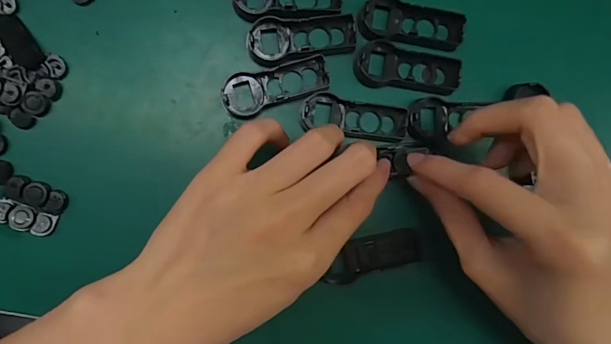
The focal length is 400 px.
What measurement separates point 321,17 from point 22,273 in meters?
0.195

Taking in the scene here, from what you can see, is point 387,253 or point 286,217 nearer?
point 286,217

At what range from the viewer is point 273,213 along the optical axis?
15.8cm

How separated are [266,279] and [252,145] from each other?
0.055m

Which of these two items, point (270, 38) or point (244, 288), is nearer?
point (244, 288)

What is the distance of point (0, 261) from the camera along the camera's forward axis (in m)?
0.189

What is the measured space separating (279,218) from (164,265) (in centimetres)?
5.3

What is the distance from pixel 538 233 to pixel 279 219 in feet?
0.319

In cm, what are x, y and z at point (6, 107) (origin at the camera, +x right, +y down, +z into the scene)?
(-14.1, -3.1, 18.5)

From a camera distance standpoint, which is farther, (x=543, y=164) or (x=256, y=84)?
(x=256, y=84)

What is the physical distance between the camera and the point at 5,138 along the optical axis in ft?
0.620

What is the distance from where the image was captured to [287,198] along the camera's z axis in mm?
160

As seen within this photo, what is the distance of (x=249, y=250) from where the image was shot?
0.156m

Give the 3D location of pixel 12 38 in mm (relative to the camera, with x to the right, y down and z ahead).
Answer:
(-141, -64, 189)

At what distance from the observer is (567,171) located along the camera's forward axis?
0.159 meters

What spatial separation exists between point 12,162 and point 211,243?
11.5cm

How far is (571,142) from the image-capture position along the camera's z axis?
0.528 ft

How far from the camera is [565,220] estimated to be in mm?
150

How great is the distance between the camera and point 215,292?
0.158 metres

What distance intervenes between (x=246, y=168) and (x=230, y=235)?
0.096ft

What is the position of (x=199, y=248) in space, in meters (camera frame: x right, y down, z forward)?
(-0.042, 0.031, 0.160)
